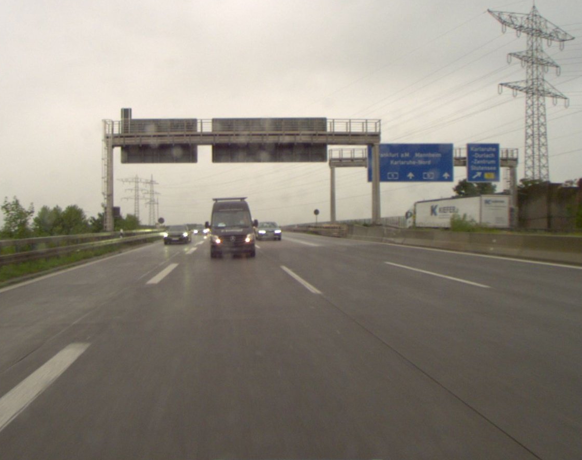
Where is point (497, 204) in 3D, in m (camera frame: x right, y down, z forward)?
(16.30, -2.12, 41.35)

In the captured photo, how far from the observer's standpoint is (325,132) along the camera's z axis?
120 ft

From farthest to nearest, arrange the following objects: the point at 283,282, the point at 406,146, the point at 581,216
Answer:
the point at 406,146 > the point at 581,216 > the point at 283,282

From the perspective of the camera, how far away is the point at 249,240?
21911 mm

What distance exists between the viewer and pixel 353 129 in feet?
121

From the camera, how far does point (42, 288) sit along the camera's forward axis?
38.7 ft

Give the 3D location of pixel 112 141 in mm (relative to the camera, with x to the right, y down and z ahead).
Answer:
(-13679, -6711, 33955)

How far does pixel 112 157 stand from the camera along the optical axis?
3408 centimetres

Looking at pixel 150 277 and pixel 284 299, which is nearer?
pixel 284 299

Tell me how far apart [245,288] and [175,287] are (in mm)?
1867

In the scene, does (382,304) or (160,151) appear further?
(160,151)

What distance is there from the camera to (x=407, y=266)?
52.5 feet

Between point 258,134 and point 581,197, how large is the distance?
29.9m

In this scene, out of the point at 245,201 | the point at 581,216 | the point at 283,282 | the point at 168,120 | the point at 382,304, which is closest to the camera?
the point at 382,304

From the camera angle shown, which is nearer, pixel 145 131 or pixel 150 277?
pixel 150 277

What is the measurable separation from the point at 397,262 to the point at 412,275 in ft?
13.0

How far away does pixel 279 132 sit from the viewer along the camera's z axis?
36096 millimetres

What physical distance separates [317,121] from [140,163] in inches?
558

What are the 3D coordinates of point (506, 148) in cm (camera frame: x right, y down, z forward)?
(2242, -872, 5470)

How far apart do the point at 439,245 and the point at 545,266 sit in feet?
27.2

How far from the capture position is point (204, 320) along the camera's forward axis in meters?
7.80

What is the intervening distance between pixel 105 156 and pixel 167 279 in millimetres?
23804

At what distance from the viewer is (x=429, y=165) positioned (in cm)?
5224
